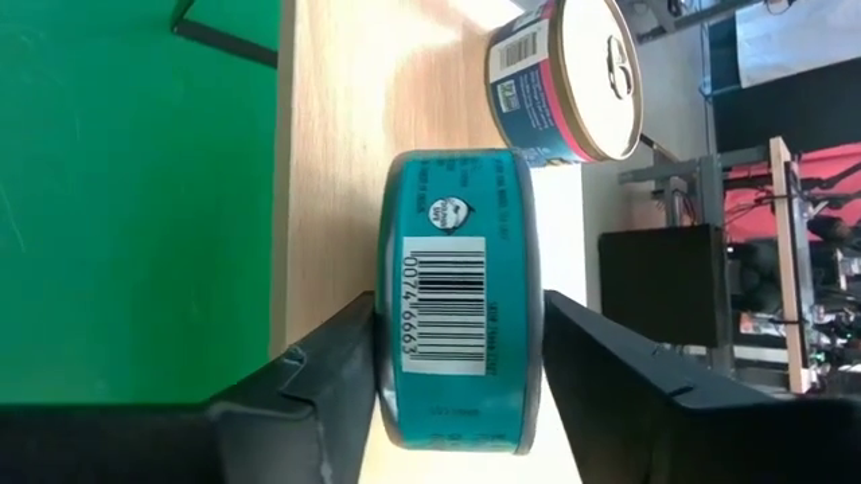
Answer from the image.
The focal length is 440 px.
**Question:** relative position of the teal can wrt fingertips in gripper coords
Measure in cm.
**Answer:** Left: 0.4 cm, up: 1.0 cm and back: 1.6 cm

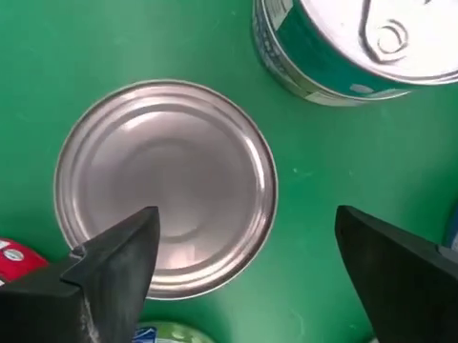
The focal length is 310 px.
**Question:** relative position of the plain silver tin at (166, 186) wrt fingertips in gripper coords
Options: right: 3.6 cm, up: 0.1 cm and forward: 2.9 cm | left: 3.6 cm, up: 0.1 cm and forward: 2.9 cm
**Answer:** left: 3.6 cm, up: 0.1 cm and forward: 2.9 cm

